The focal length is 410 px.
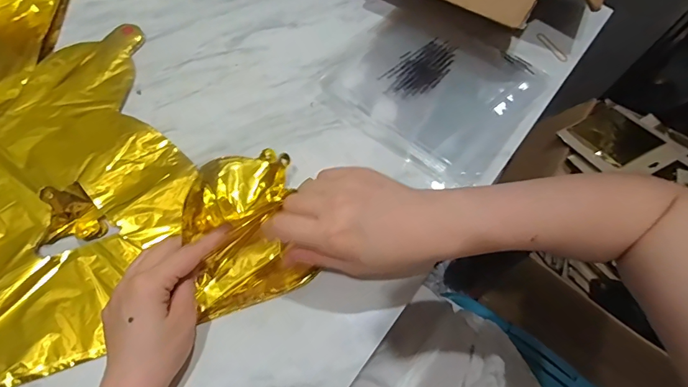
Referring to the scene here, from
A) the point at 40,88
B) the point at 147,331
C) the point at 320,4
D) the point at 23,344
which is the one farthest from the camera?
the point at 320,4

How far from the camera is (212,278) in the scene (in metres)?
0.370

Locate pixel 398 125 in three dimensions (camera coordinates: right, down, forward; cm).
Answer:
(6.2, -7.8, 46.9)

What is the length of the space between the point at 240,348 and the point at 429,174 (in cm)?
25.8

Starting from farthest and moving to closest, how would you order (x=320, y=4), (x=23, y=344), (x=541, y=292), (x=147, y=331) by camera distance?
1. (x=541, y=292)
2. (x=320, y=4)
3. (x=23, y=344)
4. (x=147, y=331)

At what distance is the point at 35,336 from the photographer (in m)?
0.335

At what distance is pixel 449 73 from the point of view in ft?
1.684

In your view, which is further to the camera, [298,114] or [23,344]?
[298,114]

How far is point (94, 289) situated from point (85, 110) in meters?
0.204

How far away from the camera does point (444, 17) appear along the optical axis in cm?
55.3

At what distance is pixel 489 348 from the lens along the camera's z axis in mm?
570

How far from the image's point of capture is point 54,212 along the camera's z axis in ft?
1.211

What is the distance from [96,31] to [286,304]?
41.5cm

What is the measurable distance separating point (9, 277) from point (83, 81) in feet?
0.742

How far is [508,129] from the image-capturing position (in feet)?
1.564

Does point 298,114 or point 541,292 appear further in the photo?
point 541,292

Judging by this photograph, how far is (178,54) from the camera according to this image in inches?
19.26

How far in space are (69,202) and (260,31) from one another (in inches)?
11.83

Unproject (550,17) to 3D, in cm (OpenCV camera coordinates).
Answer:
(28.9, -24.7, 57.7)

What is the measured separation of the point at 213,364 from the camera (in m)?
0.345

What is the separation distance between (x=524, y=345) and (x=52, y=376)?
639 millimetres

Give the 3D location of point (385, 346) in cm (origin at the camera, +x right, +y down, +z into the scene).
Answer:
(5.4, 20.1, 54.9)
